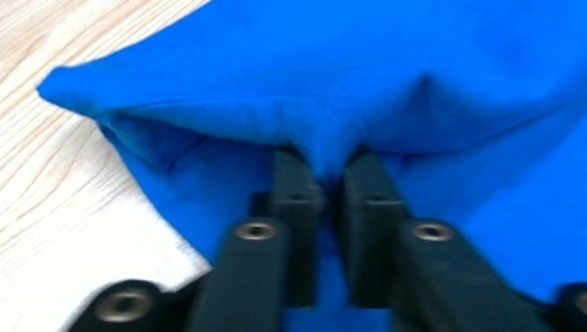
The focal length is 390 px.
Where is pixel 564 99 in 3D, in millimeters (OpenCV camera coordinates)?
(93, -23, 134)

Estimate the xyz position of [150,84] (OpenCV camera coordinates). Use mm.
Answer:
(-52, -29, 139)

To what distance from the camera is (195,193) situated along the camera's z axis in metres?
0.123

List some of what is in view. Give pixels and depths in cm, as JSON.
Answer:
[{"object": "blue cloth", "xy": [411, 49], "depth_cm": 15.8}]

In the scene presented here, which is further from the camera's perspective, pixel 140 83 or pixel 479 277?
pixel 140 83

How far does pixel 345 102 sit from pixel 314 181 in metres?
0.029

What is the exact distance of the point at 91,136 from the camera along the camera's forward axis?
5.94 inches

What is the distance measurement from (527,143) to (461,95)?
0.101 ft

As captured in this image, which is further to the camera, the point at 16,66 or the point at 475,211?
the point at 16,66

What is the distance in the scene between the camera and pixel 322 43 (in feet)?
0.538

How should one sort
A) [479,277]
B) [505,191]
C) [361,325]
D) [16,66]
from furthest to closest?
[16,66] > [505,191] > [361,325] > [479,277]

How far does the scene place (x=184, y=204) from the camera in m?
0.121

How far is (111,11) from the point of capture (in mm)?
184

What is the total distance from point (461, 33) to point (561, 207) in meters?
0.085

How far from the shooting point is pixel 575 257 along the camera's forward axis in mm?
102

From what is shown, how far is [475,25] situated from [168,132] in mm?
133

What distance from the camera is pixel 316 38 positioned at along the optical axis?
0.166m

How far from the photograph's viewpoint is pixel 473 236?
108mm
